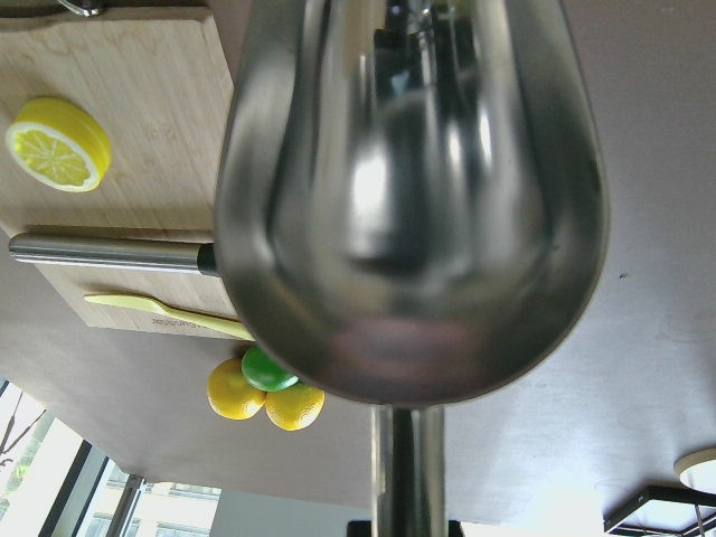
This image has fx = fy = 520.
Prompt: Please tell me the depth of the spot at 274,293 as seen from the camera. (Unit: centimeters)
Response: 13.6

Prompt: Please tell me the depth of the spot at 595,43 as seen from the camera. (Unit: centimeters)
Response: 26.4

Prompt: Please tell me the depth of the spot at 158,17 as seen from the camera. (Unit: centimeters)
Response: 27.2

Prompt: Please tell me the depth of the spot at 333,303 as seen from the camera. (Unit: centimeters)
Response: 12.9

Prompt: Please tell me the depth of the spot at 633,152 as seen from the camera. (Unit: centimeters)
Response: 31.1

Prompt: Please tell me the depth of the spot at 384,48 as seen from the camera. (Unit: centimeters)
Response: 13.2

